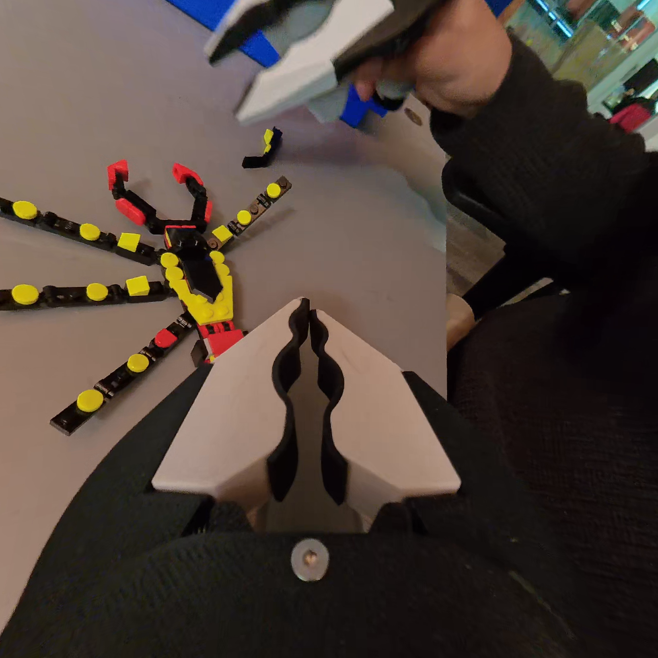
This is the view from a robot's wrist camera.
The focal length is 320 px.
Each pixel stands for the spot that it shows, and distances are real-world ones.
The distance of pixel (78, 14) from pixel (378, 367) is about thirty-three centimetres.
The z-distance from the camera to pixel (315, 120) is thirty-three centimetres.
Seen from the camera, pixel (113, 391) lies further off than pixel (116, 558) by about seven centimetres.
